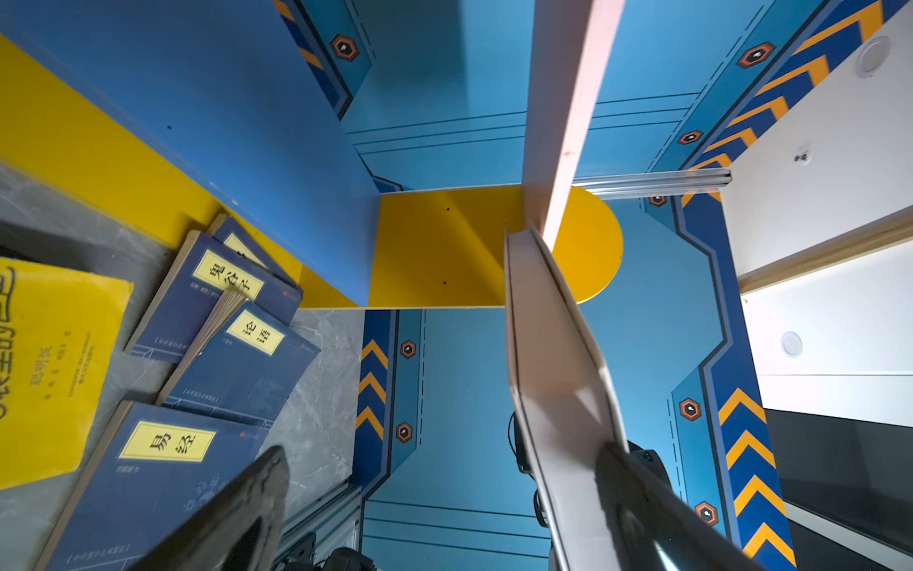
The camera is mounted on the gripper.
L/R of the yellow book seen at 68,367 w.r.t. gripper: Left
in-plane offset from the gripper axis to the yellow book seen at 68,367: Left by 28 centimetres, down by 8 centimetres
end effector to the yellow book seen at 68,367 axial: 13 centimetres
